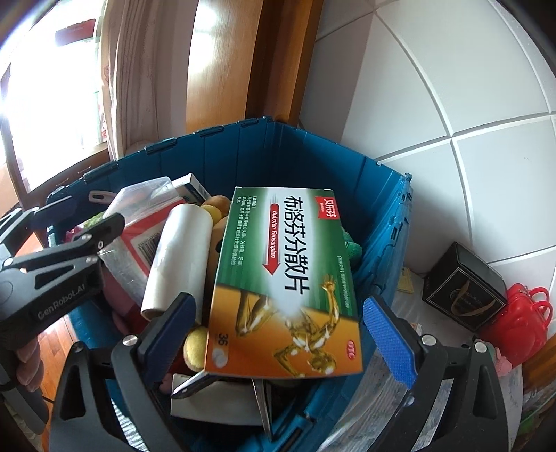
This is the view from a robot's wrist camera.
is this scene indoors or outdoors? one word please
indoors

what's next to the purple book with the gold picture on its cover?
the book is actually green and tan, and there's a white roll next to it.

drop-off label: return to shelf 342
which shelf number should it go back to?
shelf 342

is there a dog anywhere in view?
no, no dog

Need the farther of the point at (128,101) and the blue plastic crate at (313,156) from the camera.
the point at (128,101)

Pick the nearer of the point at (295,107) and the white roll at (181,254).
the white roll at (181,254)

